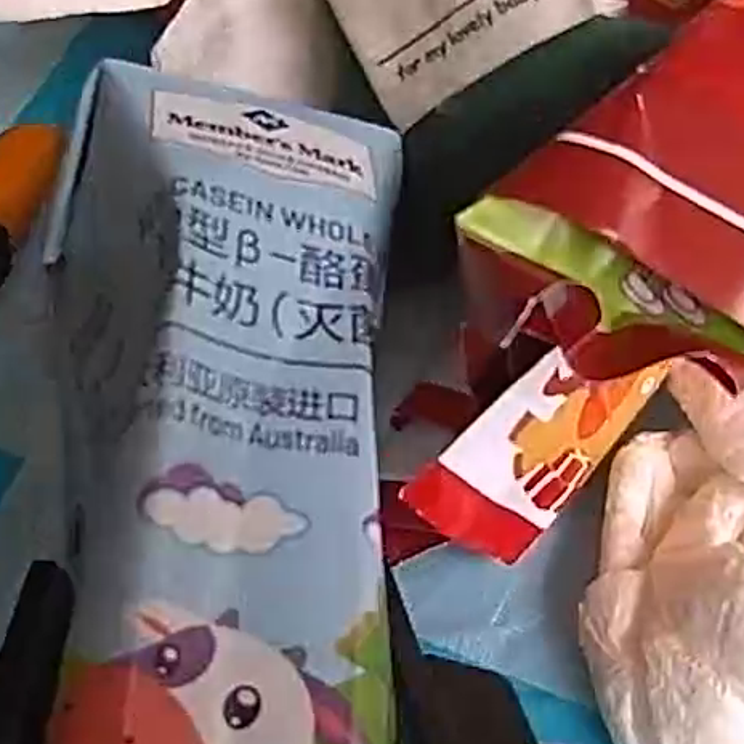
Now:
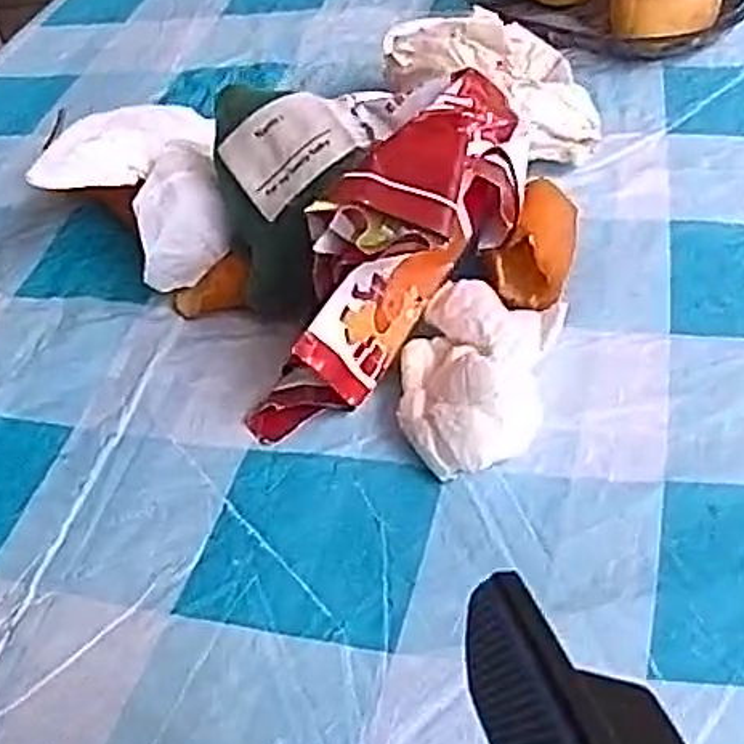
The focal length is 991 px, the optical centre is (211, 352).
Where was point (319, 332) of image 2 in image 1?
[470, 466]
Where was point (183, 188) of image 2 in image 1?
[249, 26]
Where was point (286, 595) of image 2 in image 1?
out of view
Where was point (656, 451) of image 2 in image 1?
out of view
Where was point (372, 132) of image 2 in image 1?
out of view
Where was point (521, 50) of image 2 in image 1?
out of view
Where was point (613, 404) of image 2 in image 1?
out of view
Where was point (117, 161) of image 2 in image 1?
out of view
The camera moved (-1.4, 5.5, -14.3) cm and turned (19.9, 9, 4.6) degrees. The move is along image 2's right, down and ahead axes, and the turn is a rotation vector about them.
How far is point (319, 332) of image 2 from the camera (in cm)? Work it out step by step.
Same point in image 1: (470, 466)
Lens distortion: small
Without the rotation = (470, 466) rotated by (-19.9, -9, -4.6) degrees = (349, 818)
Shift in y = 818 - 332 = 486 px
Pixels from centre = 818 - 352 = 466 px
Depth = (focal length · move down - pixels from centre · move ahead) / shift = (991 · 5.5 - 466 · (-14.3)) / 486 = (5450.5 - (-6663.8)) / 486 = 12114.3 / 486 = 24.9 cm
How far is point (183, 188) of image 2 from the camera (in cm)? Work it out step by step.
Same point in image 1: (249, 26)
Lens distortion: too large to triangulate
Estimated depth ≈ 30.6 cm
